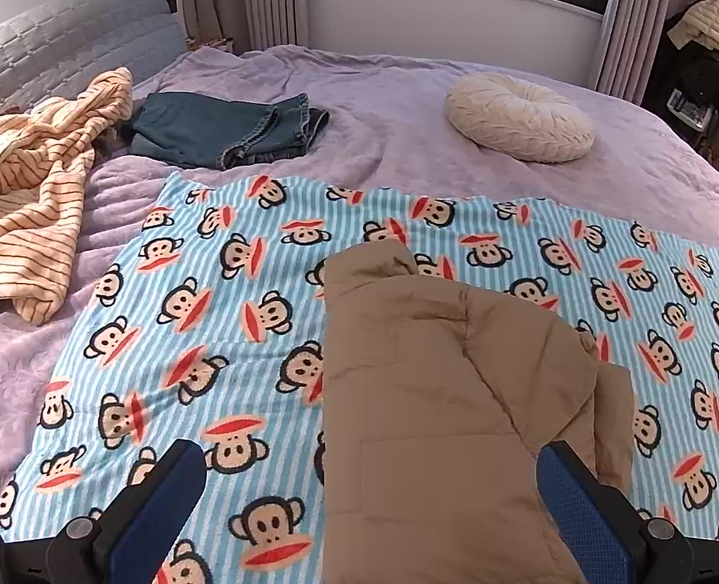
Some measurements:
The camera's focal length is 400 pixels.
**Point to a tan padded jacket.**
(431, 423)

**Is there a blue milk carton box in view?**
no

